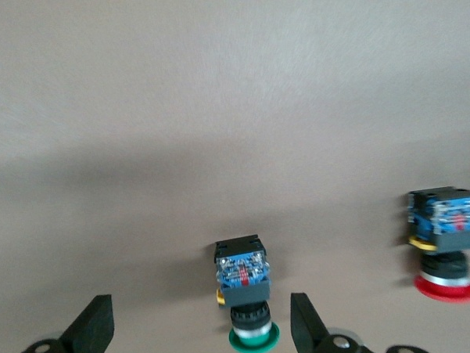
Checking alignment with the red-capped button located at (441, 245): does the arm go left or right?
right

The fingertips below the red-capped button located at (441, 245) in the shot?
Yes.

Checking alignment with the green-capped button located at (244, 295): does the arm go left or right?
right

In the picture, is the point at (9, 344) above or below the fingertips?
Below.

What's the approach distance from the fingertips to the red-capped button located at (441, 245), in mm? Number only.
39

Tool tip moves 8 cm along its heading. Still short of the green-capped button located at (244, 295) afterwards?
No.

